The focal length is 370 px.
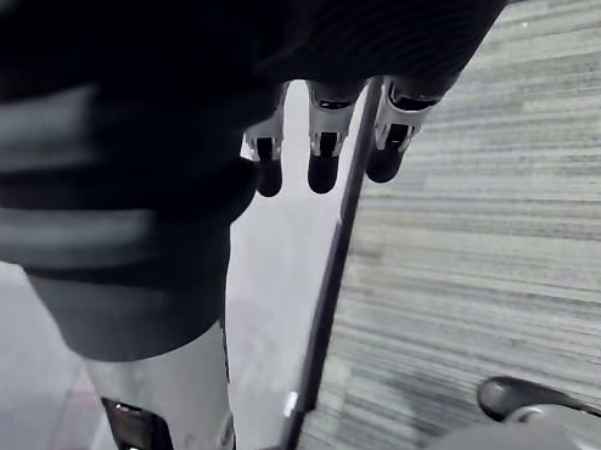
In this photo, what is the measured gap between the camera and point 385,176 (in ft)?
0.574

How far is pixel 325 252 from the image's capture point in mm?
738

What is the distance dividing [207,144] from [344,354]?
2.319 ft

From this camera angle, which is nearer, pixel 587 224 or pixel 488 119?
pixel 587 224

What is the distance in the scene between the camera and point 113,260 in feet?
0.170

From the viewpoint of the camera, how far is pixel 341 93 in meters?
0.112

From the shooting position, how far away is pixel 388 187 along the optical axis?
0.776 m

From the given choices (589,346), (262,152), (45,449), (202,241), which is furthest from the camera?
(589,346)

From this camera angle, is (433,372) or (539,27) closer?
(433,372)

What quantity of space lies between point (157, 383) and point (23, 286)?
0.306 meters

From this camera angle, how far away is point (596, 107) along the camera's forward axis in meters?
0.644

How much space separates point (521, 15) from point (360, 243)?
51.2 cm

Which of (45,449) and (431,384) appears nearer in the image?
(45,449)

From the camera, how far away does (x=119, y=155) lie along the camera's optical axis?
0.150 ft

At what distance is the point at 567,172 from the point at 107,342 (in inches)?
29.05

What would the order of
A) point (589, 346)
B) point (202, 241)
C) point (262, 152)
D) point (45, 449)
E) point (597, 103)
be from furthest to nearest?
point (597, 103)
point (589, 346)
point (45, 449)
point (262, 152)
point (202, 241)

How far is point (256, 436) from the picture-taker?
0.578 metres

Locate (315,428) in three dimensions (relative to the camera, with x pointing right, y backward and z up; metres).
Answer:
(0.029, -0.678, -0.391)

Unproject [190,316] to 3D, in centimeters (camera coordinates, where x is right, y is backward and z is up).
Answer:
(-1.9, -6.2, -1.6)

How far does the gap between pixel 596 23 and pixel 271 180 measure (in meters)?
0.800

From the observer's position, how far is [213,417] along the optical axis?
0.237 ft

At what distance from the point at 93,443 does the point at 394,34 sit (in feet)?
1.426

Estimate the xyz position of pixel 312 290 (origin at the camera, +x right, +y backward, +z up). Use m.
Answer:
(0.021, -0.704, -0.125)
